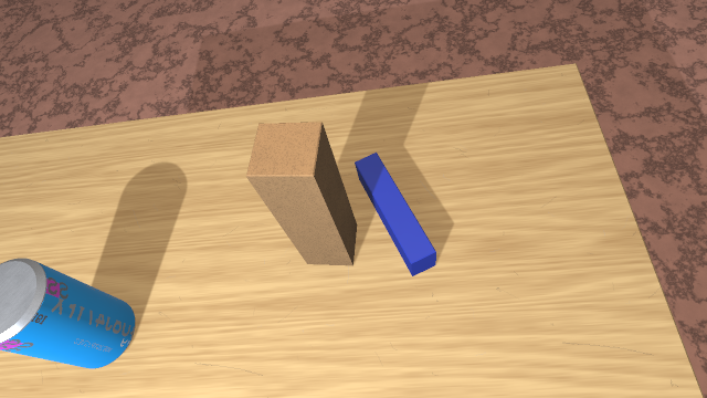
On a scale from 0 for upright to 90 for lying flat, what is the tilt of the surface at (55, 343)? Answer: 0°.
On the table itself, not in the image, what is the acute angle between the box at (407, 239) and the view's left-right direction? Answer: 66°.
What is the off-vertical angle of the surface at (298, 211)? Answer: 0°.
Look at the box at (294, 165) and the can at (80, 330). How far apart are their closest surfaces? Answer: 17.5 cm.
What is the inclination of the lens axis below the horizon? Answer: 60°.
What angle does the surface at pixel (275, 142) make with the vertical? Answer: 90°.
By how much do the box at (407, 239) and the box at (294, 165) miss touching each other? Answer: 2.4 cm.
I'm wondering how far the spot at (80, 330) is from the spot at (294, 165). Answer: 23.6 cm.
